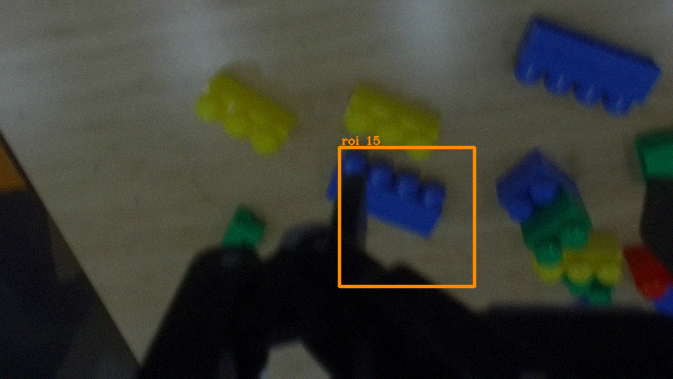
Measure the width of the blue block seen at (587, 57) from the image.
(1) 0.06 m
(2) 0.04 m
1
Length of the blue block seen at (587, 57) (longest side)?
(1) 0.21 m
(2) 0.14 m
2
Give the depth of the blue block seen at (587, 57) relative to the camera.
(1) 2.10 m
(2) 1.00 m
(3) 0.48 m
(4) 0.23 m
3
